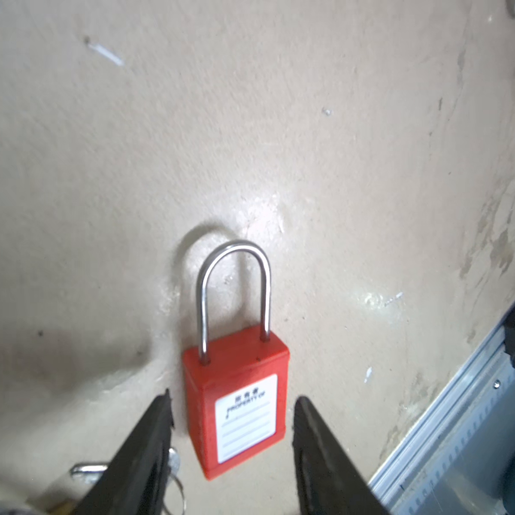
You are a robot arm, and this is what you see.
fingertips → the boxy red plastic padlock @ (236, 401) - 14 millimeters
